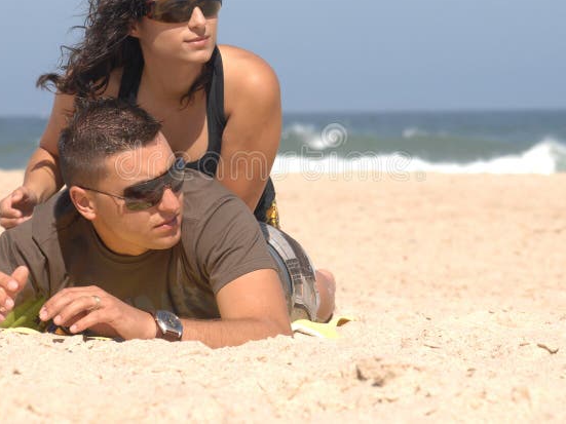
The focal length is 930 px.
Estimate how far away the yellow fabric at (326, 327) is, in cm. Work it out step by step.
Opposite edges: (291, 326), (353, 320)
True size ≈ 24.4 cm
Size in the image = sqrt((353 - 291)^2 + (326 - 320)^2) = 62 px
Depth = focal length * true size / size in the image = 930 * 24.4 / 62 = 366.0 cm
